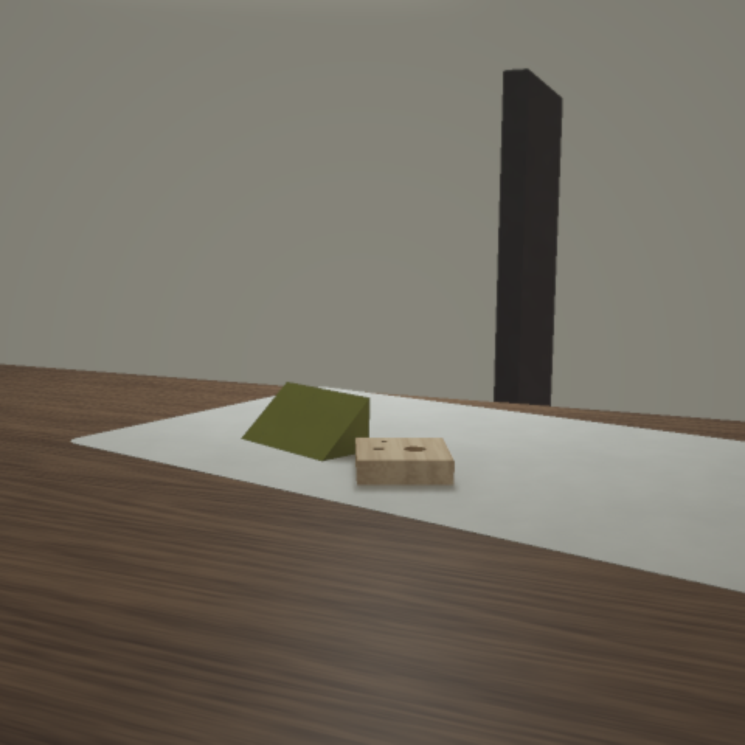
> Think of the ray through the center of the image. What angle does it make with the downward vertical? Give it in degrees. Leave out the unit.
81
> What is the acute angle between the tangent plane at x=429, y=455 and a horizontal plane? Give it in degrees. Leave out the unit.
2
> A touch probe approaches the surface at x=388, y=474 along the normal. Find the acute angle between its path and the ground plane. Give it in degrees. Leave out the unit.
0
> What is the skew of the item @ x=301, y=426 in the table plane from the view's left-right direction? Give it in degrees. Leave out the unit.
45
